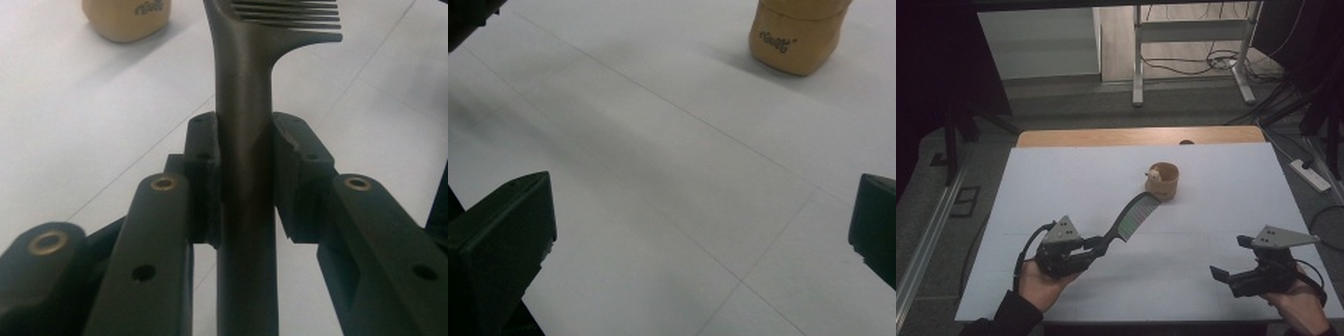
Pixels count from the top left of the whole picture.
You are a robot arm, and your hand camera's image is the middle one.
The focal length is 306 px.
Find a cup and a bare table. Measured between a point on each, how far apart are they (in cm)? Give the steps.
Cup: at (795, 35), depth: about 26.5 cm
Bare table: at (678, 182), depth: about 24.5 cm
Difference in the image plane: about 16.4 cm
Depth difference = 26.5 - 24.5 = 2.0 cm
Distance = sqrt(difference in the image plane^2 + depth difference^2) = sqrt(16.4^2 + 2.0^2) = 16.5 cm
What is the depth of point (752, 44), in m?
0.310
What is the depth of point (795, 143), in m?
0.252
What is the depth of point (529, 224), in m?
0.076
